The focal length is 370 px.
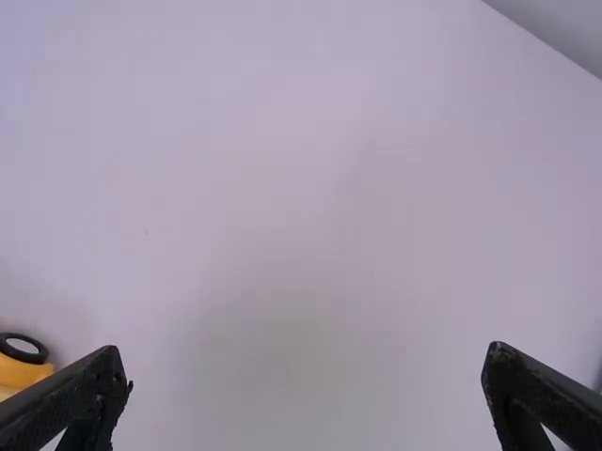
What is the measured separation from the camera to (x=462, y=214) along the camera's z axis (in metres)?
0.26

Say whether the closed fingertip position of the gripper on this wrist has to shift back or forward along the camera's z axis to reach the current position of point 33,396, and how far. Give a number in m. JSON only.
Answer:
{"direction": "back", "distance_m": 0.028}

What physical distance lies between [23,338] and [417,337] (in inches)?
9.21

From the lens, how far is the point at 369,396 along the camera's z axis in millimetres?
229

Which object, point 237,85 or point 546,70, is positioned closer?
point 237,85

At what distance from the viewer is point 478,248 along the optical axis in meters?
0.26

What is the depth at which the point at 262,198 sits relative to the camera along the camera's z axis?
0.793ft

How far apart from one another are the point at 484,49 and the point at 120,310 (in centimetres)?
33.0

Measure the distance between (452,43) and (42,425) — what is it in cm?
33.5

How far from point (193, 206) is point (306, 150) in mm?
84

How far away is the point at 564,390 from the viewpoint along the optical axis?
6.7 centimetres

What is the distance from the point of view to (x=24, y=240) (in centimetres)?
21.3

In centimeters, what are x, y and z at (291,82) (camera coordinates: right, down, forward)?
(-0.8, -10.5, 26.1)

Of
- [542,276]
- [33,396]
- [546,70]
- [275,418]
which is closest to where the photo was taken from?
[33,396]

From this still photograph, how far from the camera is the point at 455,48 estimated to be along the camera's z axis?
0.29 metres

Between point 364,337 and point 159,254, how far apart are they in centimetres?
13.8

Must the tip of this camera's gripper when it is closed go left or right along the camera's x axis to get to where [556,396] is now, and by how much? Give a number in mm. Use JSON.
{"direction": "right", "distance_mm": 47}

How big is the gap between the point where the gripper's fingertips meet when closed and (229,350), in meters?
0.14

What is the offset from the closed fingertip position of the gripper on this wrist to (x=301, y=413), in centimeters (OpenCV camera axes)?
(-0.1, 7.6, 12.6)

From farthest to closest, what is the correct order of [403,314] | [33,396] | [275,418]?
[403,314] → [275,418] → [33,396]

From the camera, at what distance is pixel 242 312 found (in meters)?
0.23

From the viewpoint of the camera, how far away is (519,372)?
7.9cm

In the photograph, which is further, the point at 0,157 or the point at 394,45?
the point at 394,45

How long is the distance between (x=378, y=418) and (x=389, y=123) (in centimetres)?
20.0

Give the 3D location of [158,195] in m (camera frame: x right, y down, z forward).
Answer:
(-0.090, -0.021, 0.231)

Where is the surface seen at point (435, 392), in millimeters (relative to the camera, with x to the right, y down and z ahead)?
(86, 105, 237)

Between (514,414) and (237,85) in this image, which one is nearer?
(514,414)
